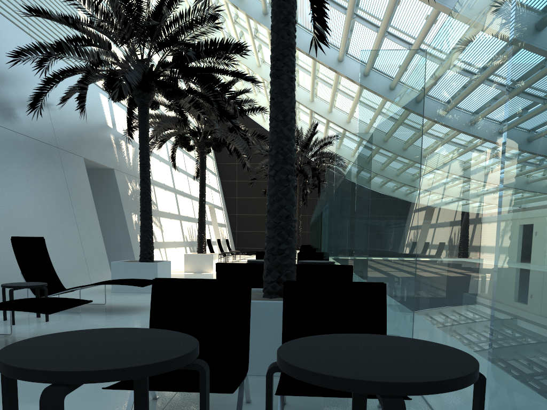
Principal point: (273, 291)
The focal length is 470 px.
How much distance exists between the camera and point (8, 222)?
841cm

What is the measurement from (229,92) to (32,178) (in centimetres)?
470

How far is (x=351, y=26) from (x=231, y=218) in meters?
22.0

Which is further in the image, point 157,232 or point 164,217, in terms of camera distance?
point 164,217

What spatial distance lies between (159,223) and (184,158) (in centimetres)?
775

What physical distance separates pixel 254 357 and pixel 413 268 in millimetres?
1520

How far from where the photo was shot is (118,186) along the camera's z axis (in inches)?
555

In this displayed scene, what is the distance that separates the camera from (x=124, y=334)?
1877 mm

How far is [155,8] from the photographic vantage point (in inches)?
367

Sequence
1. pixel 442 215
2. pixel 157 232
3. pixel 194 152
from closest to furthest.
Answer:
pixel 442 215 < pixel 157 232 < pixel 194 152

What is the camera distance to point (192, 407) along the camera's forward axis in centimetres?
323

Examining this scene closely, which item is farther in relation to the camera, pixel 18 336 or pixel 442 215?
pixel 18 336

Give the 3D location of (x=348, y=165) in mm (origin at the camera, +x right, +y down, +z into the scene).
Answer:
(1039, -1756, 6496)

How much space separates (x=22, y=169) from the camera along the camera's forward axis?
9.18 meters

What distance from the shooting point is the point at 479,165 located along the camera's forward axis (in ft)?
8.06

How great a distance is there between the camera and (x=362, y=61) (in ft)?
12.0

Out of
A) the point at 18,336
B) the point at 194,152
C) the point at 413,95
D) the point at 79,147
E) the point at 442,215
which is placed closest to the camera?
the point at 442,215

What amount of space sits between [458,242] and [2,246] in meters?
7.91

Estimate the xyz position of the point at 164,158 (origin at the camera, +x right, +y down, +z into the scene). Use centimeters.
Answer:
(-468, -572, 2004)

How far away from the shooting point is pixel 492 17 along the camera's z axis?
2335 mm

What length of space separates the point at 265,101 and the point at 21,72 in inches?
754

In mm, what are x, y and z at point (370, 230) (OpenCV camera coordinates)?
(793, -499, 3788)

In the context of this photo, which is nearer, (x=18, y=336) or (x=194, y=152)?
(x=18, y=336)
